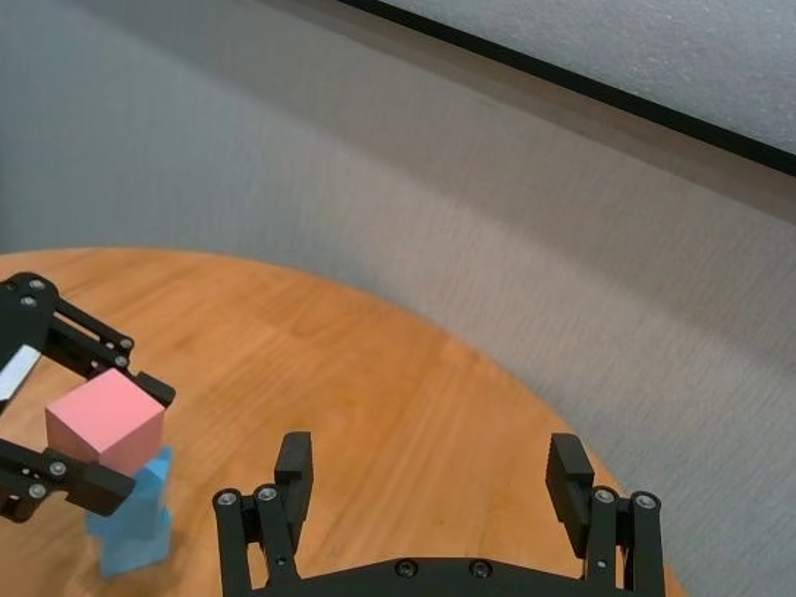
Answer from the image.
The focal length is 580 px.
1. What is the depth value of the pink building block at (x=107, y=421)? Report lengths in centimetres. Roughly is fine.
Approx. 22 cm
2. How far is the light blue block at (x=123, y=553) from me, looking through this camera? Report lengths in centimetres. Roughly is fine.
Approx. 27 cm
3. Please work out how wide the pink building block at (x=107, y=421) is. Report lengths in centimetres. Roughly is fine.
Approx. 4 cm
